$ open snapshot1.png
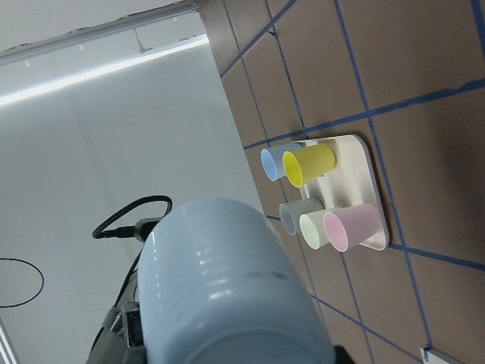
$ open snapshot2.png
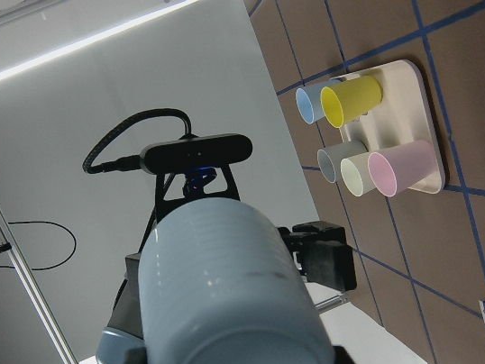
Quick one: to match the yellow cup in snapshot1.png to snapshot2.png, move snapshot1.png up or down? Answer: up
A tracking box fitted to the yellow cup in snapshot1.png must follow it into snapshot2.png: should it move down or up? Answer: up
